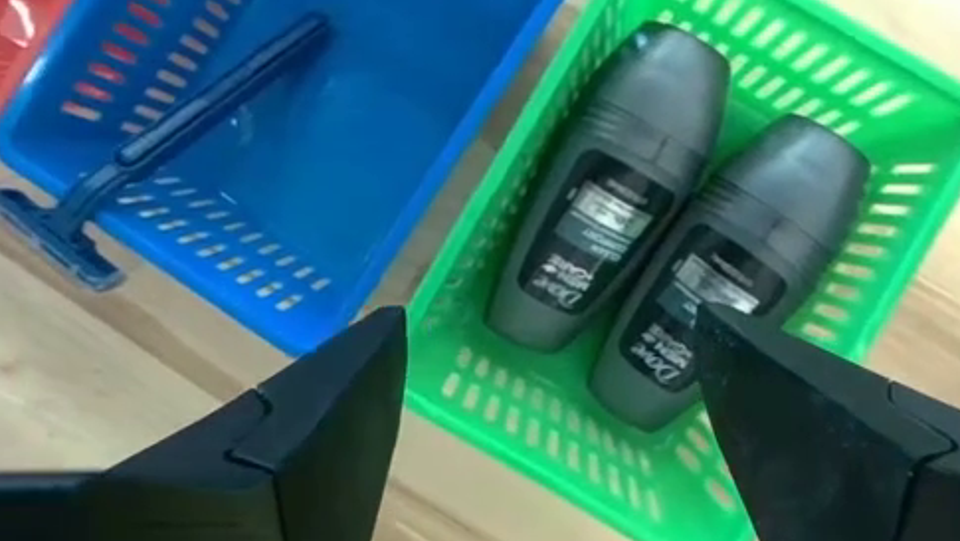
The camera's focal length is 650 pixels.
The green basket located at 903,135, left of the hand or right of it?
right
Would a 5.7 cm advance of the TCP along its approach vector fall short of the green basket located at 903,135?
Yes
